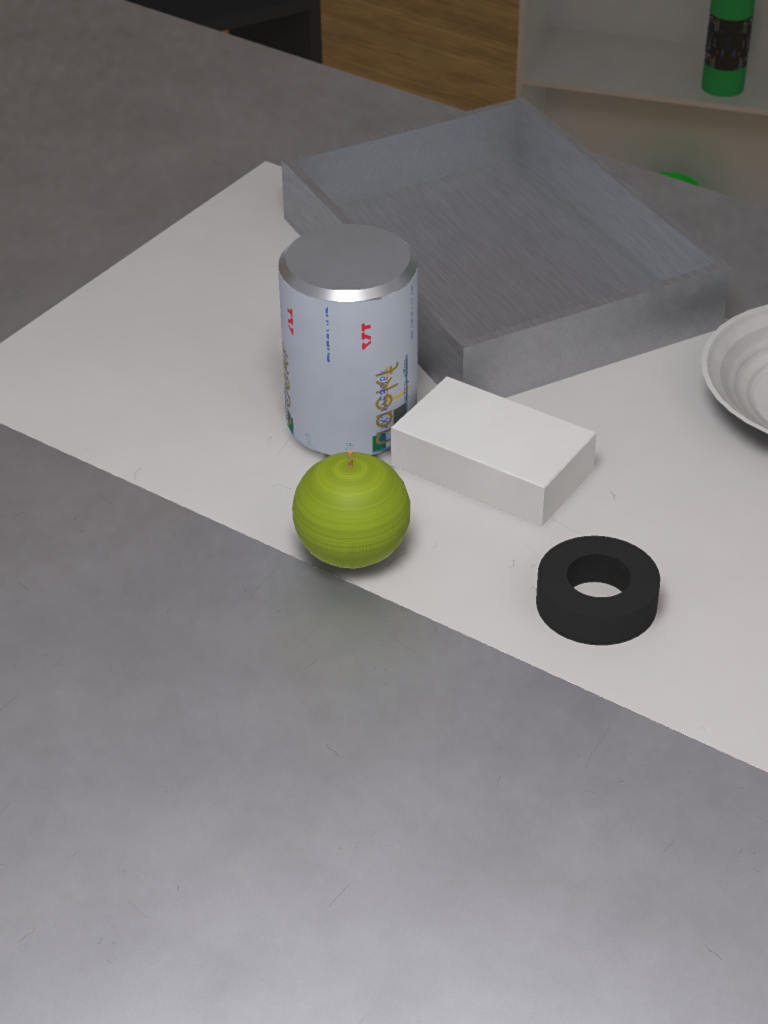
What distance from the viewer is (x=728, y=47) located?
8.366ft

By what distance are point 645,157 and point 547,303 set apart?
1810mm

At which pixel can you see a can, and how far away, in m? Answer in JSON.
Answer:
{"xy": [348, 336], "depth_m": 0.965}

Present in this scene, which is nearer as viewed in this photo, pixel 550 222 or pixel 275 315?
pixel 275 315

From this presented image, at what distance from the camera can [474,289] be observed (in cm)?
114.6

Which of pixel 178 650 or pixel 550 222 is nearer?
pixel 178 650

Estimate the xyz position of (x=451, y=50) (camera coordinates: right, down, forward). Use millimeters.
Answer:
(124, -851, 3405)

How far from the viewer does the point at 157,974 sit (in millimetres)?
761

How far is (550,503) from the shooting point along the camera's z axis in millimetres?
974

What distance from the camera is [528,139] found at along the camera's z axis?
1.252m

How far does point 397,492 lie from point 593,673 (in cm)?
13.4

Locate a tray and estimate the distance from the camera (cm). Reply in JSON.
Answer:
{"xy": [516, 246], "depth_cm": 118.4}

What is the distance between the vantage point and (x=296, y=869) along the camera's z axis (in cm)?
80.2

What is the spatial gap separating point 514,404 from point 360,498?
5.45 inches

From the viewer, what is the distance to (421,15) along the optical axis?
11.548ft

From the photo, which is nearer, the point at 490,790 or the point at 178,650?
the point at 490,790

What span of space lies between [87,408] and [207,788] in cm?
30.2

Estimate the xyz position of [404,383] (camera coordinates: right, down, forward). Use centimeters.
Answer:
(1.1, -7.0, 100.3)

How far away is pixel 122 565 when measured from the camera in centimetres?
95.6
